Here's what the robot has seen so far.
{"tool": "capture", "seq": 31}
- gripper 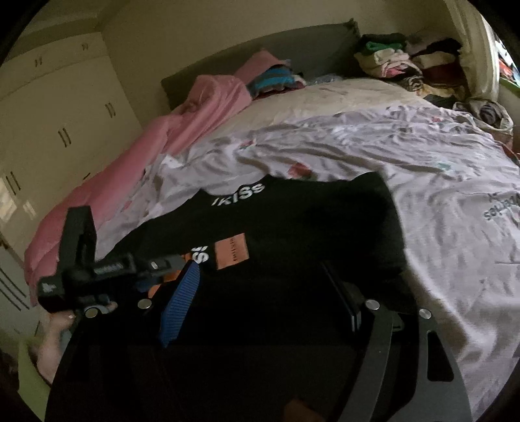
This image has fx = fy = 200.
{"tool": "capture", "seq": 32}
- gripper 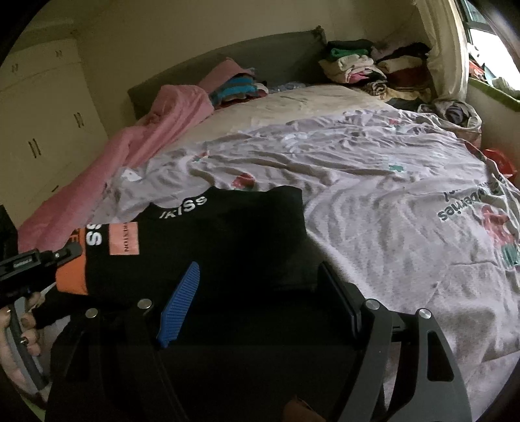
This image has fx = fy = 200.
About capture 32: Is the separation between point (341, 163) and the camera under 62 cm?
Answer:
yep
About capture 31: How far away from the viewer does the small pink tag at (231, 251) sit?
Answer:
Its depth is about 23.8 cm.
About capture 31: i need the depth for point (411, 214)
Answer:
I'd say 19.9 cm.
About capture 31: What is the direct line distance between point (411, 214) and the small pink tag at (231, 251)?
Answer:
It's about 23.5 cm.
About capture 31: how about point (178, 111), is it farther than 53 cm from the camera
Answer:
yep
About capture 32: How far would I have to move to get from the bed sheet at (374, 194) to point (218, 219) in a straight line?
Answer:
22.5 cm
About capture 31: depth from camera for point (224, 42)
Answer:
I'd say 150.3 cm.
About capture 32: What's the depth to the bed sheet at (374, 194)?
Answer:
It's roughly 25.2 cm from the lens.
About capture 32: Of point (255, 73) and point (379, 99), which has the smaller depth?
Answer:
Point (379, 99), by the look of it.
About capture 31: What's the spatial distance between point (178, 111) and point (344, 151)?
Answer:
Estimated: 135.7 cm.
